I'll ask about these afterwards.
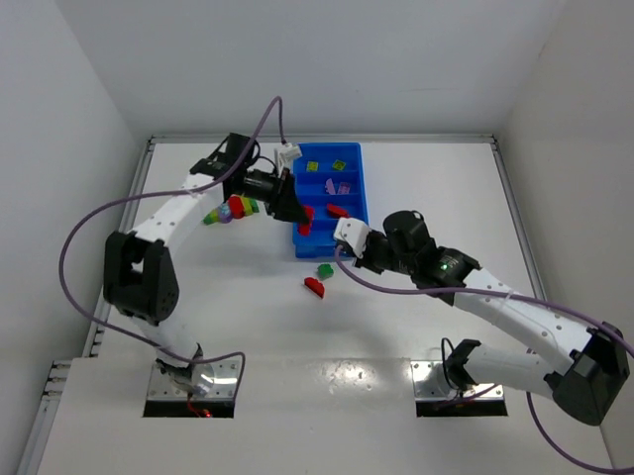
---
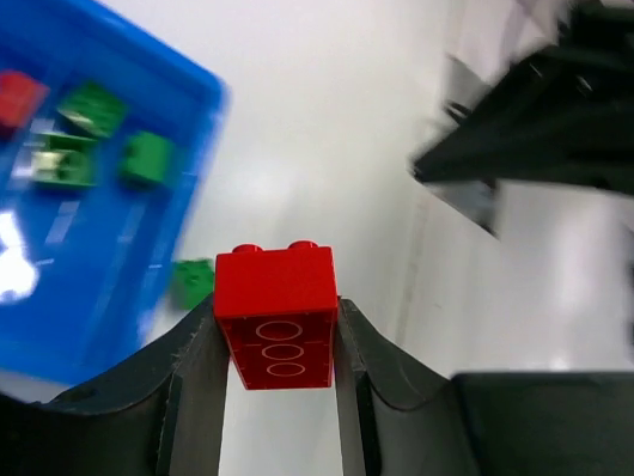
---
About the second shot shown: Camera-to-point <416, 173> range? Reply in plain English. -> About 24.0cm.
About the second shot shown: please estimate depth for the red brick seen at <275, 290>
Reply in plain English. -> 12.5cm or so.
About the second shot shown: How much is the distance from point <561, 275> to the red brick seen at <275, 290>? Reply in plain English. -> Around 66.6cm.
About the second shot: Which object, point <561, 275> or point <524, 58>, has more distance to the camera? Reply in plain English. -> Point <561, 275> is the farther one.
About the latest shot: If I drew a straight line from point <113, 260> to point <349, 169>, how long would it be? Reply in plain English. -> My estimate is 24.6cm.
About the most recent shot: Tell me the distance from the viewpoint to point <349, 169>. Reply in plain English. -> Approximately 47.1cm.
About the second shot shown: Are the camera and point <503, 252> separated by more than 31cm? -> yes
